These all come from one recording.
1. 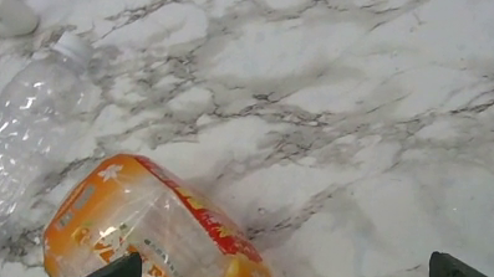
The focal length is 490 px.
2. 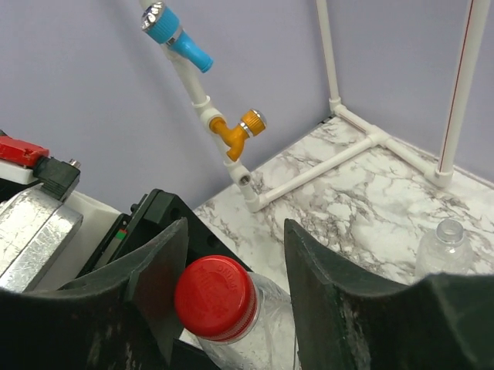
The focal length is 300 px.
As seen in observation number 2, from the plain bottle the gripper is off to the left.
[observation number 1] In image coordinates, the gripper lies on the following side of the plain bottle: right.
